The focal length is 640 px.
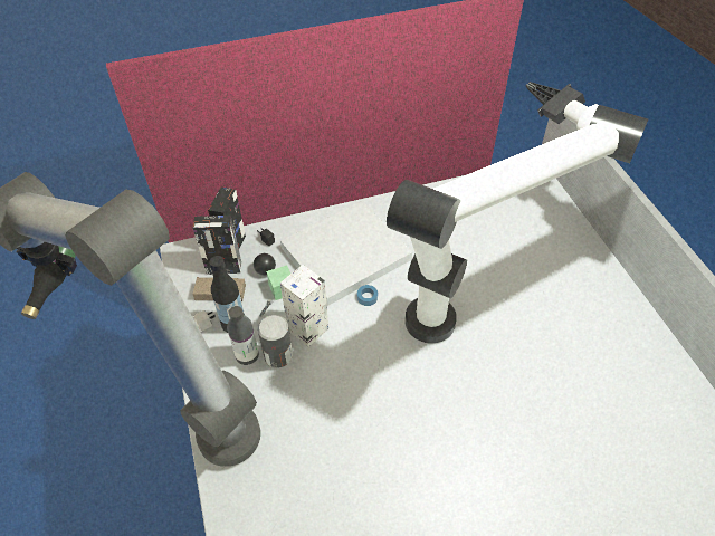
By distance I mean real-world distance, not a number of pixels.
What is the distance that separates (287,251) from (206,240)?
0.715 ft

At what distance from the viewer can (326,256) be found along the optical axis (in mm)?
1628

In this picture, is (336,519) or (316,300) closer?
(336,519)

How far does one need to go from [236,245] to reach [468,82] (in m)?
0.918

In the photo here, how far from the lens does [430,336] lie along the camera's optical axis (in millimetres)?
1472

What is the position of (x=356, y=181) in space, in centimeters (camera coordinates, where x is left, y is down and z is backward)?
(0.2, -29.1, -215.9)

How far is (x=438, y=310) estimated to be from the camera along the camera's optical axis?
4.719 feet

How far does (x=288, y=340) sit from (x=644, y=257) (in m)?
0.870

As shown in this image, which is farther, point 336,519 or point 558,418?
point 558,418

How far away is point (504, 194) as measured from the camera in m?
1.146

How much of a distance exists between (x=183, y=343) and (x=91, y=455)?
1.513 meters

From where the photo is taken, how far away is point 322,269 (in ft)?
5.250

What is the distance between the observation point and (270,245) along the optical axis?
169.0 centimetres

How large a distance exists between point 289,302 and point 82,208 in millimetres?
526

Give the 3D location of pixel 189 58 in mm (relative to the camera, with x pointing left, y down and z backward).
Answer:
(431, -537, -1647)

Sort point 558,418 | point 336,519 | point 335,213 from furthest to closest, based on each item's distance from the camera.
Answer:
point 335,213 → point 558,418 → point 336,519

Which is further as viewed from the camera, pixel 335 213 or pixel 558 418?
pixel 335 213

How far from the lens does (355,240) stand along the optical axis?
1.661 m

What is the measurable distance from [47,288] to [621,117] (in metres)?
1.213

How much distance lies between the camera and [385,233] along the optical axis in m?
1.675

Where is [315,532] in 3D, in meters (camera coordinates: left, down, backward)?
(0.080, 0.506, -1.230)

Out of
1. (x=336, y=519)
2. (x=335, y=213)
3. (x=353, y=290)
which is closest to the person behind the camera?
(x=336, y=519)

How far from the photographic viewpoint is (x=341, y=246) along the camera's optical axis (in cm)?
164.9
